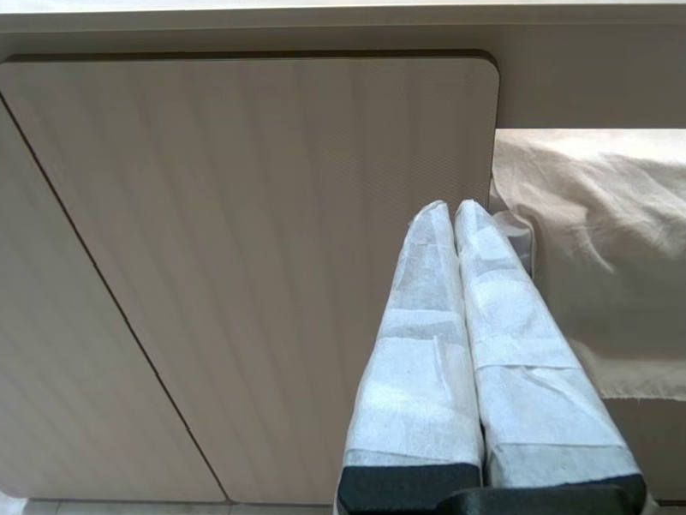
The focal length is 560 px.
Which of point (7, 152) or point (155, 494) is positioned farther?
point (155, 494)

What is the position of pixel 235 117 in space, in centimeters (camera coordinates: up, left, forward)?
(11.7, 8.8, 47.8)

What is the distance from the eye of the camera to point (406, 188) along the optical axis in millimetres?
511

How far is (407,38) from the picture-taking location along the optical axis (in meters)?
0.422

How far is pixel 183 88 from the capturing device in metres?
0.464

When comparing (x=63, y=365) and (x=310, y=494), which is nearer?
(x=63, y=365)

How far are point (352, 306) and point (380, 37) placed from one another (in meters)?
0.307

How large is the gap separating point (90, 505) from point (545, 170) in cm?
102.6

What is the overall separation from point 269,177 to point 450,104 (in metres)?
0.178

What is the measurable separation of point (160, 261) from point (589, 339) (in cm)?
54.7

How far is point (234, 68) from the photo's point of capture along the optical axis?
446 mm

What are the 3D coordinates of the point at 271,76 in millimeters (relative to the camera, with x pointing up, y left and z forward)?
(142, 55, 447)

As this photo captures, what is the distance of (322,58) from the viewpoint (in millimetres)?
432

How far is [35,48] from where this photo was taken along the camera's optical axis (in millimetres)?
467

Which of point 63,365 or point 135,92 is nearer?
point 135,92

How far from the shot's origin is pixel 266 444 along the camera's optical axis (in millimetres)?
880

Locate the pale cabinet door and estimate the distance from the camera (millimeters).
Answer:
(241, 261), 602 millimeters

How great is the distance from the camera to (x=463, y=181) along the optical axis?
0.496 metres
